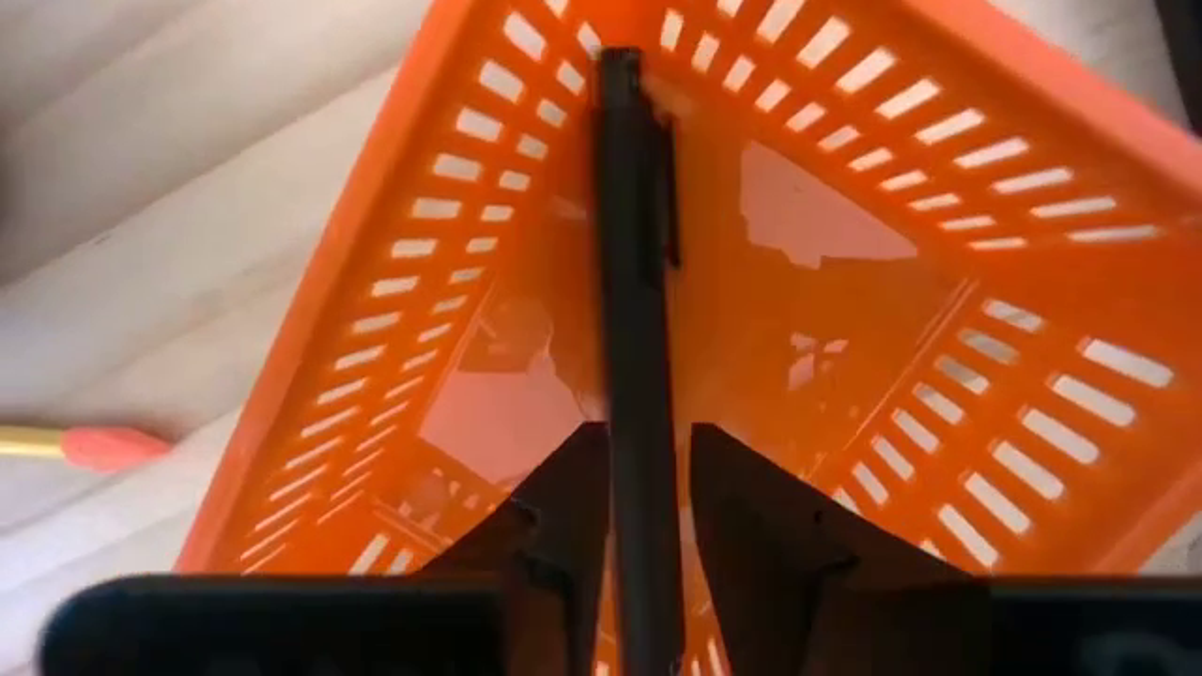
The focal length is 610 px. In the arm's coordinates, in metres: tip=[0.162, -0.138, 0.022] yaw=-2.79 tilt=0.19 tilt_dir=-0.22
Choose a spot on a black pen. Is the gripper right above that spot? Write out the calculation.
Black pen: at (631, 322)
Where the gripper would land: (660, 417)
Error right in the image ≈ -0.006 m
Error up in the image ≈ 0.018 m
Image right, in the arm's axes = (cos(yaw), sin(yaw)) = (cos(-2.79), sin(-2.79)) = (-0.939, -0.344)
Image up, in the arm's axes = (-sin(yaw), cos(yaw)) = (0.344, -0.939)
Move = error right · image right + error up · image up = -0.006 · (-0.939, -0.344) + 0.018 · (0.344, -0.939) = (0.012, -0.015) m
Target = tip + move = (0.162, -0.138) + (0.012, -0.015) = (0.174, -0.153) m
Distance to move = √(0.012² + (-0.015)²) = 0.019 m
Lined up (within 0.02 m)? 0.019 < 0.02, so yes
